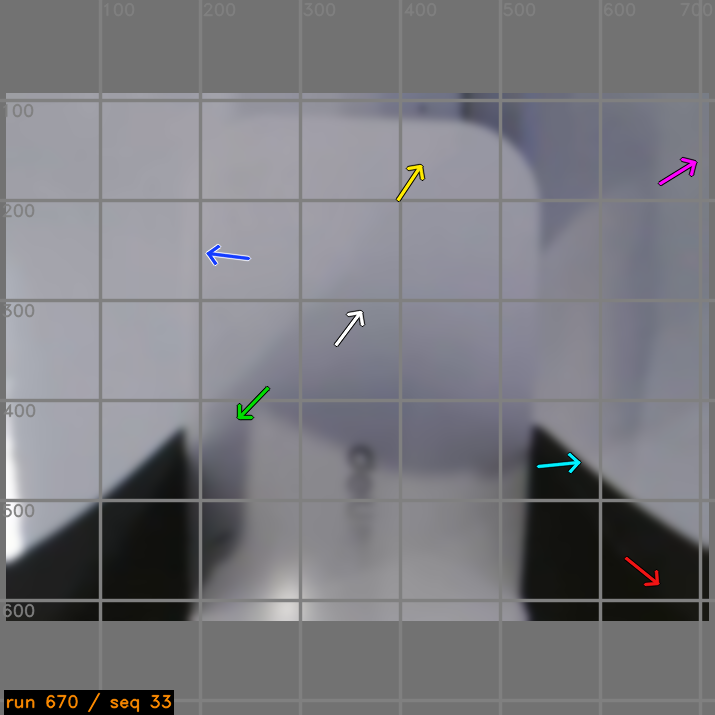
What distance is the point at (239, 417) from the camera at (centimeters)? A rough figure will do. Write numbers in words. Eleven centimetres.
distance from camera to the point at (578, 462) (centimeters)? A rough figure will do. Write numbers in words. Ten centimetres.
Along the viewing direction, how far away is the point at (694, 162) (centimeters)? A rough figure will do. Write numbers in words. Seventeen centimetres.
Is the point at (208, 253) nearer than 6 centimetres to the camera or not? No.
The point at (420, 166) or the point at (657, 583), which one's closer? The point at (657, 583).
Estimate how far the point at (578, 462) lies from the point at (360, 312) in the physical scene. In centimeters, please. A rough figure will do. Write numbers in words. Five centimetres.
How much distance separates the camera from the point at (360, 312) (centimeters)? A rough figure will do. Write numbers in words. Ten centimetres.
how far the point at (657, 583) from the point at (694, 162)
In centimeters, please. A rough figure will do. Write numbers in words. Fifteen centimetres.
